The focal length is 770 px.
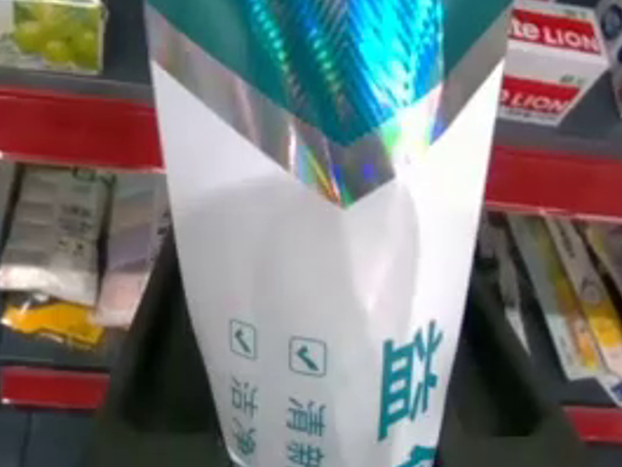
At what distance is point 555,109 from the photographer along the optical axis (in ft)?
1.472

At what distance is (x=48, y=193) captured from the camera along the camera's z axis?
788 mm

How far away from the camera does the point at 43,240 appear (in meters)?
0.751

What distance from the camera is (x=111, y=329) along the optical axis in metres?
0.756

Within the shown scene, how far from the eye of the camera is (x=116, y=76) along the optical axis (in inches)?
15.61

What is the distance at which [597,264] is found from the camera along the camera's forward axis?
3.013 feet

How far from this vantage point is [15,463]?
1.026 meters

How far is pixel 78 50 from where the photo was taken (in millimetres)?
379

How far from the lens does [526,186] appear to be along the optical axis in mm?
463
